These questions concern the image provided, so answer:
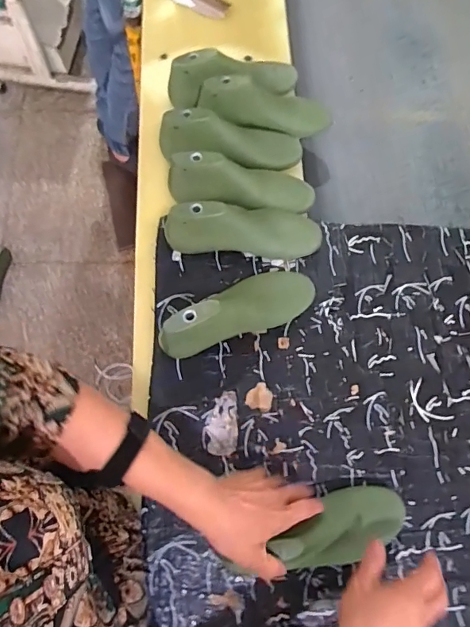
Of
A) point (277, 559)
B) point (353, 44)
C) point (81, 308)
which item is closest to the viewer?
point (277, 559)

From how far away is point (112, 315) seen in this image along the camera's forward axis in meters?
1.443

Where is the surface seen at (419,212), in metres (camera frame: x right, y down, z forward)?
(0.327, -0.179, 0.807)

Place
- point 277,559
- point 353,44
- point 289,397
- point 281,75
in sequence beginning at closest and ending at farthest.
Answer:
point 277,559
point 289,397
point 281,75
point 353,44

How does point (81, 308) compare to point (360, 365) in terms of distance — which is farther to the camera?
point (81, 308)

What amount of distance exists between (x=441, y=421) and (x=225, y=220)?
403 mm

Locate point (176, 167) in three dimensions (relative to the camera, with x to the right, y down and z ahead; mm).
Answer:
(-85, -211, 660)

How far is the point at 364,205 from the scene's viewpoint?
80.9cm

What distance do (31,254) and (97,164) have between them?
1.320ft

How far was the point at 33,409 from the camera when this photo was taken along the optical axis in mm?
366

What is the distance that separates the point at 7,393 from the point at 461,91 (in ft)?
3.171

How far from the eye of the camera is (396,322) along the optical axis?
667 millimetres

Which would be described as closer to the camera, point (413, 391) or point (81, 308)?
point (413, 391)

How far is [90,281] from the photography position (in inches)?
57.11

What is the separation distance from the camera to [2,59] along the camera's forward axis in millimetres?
1482

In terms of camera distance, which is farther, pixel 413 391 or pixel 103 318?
pixel 103 318

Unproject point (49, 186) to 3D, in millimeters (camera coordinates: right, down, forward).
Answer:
(-630, -433, 1548)

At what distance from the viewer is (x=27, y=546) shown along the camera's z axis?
0.268m

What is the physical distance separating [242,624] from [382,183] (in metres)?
0.713

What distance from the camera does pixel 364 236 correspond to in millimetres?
710

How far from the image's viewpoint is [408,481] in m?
0.596

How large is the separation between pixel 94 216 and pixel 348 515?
1235 mm

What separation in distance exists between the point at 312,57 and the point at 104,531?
2.985 feet
